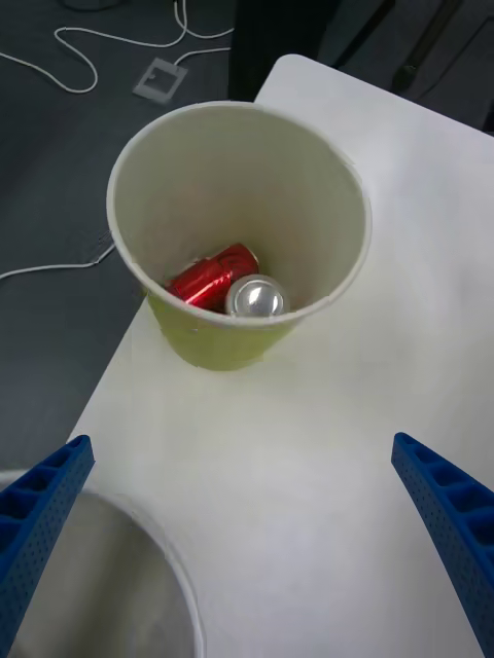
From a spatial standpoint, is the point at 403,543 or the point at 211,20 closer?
the point at 403,543

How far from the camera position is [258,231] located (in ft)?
1.59

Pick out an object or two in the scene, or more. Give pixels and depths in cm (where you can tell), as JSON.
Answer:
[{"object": "green bin", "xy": [196, 335]}, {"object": "can", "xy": [217, 284], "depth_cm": 47.7}]

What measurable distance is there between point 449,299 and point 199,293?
0.38 meters

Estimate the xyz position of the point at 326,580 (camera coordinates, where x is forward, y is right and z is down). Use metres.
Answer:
(0.439, 0.089, 0.273)

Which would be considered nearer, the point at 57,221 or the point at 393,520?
the point at 393,520

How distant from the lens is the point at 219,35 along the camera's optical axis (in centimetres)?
192.4

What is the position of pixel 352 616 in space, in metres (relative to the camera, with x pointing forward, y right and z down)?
(0.430, 0.115, 0.307)

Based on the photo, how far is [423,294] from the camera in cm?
59.4

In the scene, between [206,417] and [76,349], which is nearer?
[206,417]

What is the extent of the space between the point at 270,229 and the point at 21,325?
110.3 cm

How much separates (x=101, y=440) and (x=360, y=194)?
375 millimetres

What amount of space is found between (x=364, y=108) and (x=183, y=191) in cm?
49.1

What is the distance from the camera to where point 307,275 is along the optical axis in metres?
0.44

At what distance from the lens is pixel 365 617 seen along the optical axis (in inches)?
17.00

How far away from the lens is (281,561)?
0.44 meters

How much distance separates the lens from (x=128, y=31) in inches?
72.77

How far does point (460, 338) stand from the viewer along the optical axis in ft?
1.89
